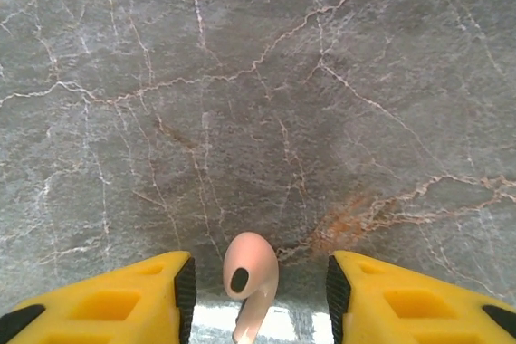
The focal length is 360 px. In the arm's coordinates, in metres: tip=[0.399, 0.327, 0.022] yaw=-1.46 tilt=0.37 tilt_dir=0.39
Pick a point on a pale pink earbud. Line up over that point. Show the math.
Pale pink earbud: at (251, 262)
Spot straight below the gripper: (261, 266)
Error right in the image ≈ -0.003 m
Error up in the image ≈ 0.003 m
Image right, in the arm's axes = (cos(yaw), sin(yaw)) = (cos(-1.46), sin(-1.46)) = (0.111, -0.994)
Image up, in the arm's axes = (-sin(yaw), cos(yaw)) = (0.994, 0.111)
Move = error right * image right + error up * image up = -0.003 * (0.111, -0.994) + 0.003 * (0.994, 0.111) = (0.003, 0.003) m
Target = tip + move = (0.399, 0.327) + (0.003, 0.003) = (0.402, 0.330) m
Length of the move = sqrt(0.003^2 + 0.003^2) = 0.004 m
Lined up to begin with (within 0.02 m)? 0.004 < 0.02, so yes
